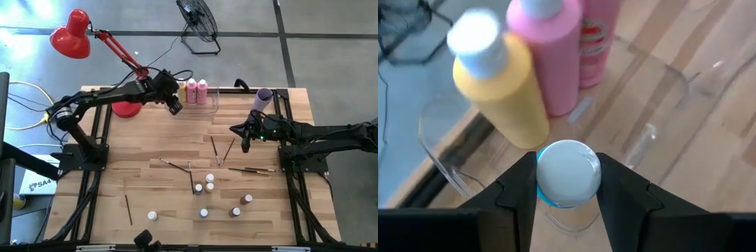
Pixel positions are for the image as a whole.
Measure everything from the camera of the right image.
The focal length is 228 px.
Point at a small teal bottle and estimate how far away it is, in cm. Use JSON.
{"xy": [567, 174], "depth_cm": 8.7}
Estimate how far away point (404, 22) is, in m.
1.193
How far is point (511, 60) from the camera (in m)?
0.128
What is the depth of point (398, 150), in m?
1.217
